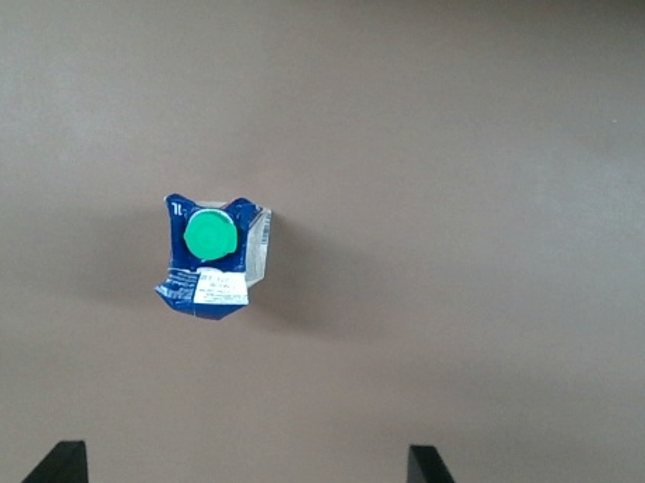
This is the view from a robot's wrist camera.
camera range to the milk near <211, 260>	0.344 m
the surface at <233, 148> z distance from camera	0.540 m
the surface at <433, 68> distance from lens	0.547 m
